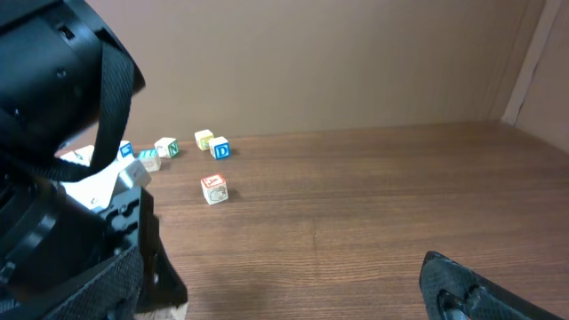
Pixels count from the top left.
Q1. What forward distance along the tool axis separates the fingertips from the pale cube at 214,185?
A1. 11.5 inches

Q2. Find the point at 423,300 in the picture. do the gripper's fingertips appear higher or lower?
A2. higher

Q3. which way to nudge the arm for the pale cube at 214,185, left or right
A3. left

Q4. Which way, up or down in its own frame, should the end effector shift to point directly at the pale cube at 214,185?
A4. down

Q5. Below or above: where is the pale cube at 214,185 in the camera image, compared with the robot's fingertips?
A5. above

